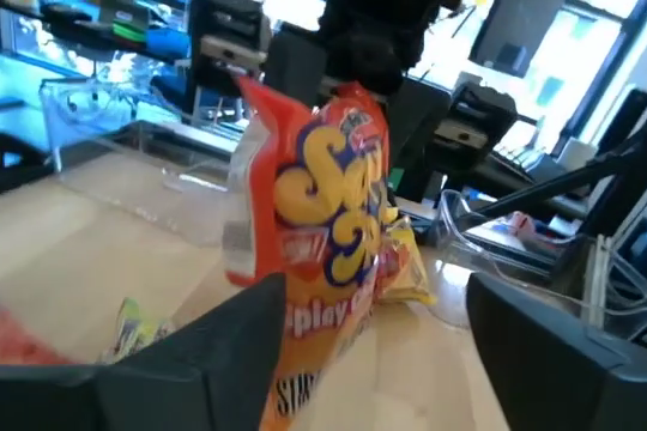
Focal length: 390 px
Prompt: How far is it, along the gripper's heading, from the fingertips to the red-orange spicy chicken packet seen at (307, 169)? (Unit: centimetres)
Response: 1.8

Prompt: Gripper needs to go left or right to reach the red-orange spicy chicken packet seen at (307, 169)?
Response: left

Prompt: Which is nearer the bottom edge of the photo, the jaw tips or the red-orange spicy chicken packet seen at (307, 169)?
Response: the jaw tips

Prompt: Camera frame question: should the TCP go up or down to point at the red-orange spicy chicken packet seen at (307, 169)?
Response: up

